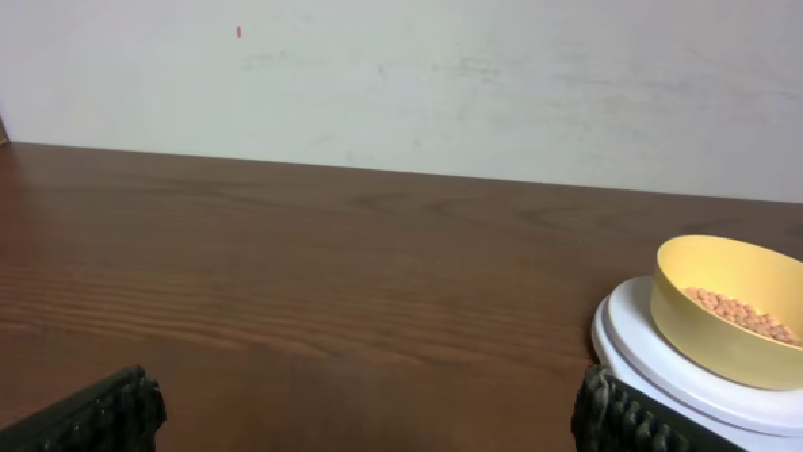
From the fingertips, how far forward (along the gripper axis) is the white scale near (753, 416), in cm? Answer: ~11.3 centimeters
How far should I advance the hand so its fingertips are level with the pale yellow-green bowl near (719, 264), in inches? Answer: ~8.5 inches
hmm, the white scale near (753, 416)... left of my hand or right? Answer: right
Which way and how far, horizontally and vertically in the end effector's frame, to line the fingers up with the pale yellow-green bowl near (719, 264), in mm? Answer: right 260 millimeters; down 87 millimeters
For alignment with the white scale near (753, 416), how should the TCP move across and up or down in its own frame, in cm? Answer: right 22.1 centimeters; down 13.0 centimeters
